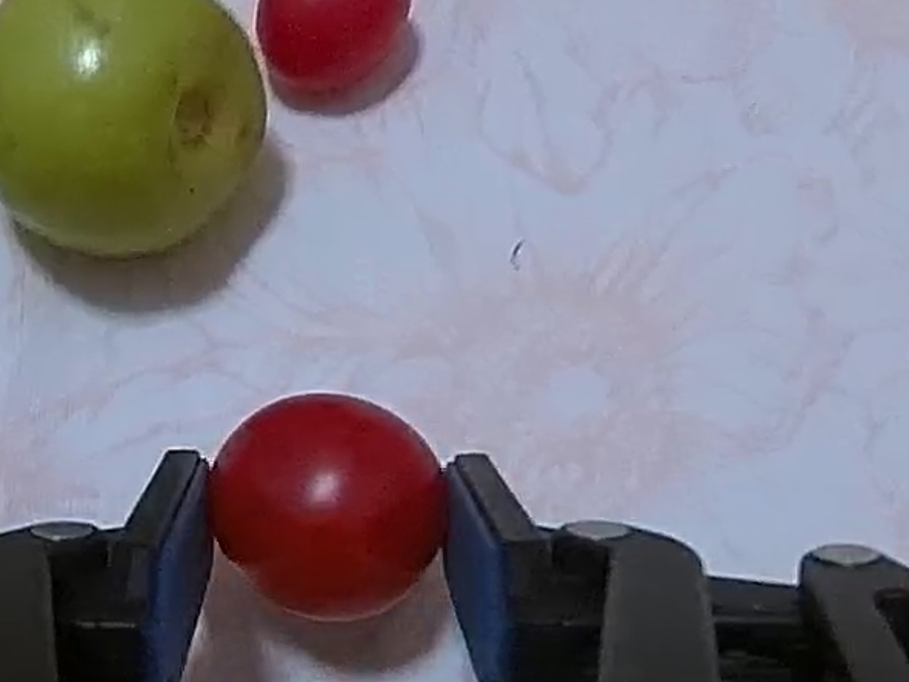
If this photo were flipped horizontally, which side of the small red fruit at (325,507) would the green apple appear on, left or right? Right.
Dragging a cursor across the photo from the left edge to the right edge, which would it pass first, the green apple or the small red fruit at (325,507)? The green apple.
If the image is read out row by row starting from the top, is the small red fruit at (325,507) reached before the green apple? No.
